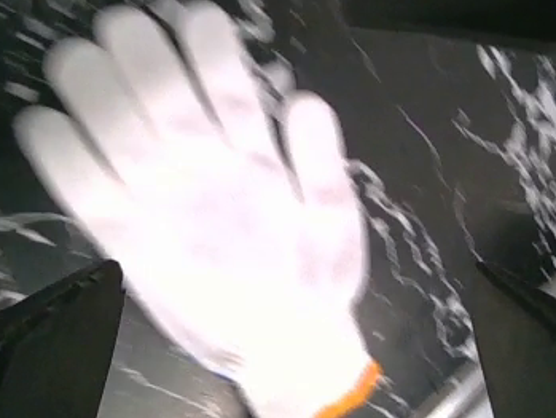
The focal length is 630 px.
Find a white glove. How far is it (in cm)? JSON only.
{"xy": [236, 243], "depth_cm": 30.4}
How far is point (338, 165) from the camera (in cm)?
33.4
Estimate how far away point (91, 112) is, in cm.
28.4
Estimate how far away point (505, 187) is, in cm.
38.5
